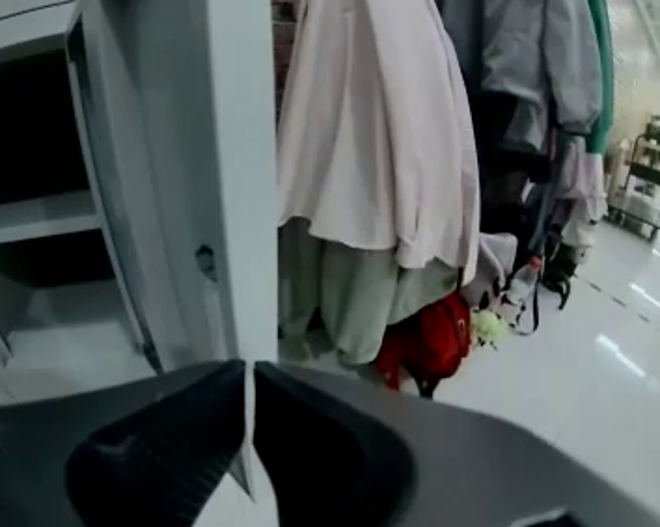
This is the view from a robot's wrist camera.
For the log: distance between point <478, 60> and the coats located at <371, 99>? Reply in plain English. -> roughly 38.4 cm
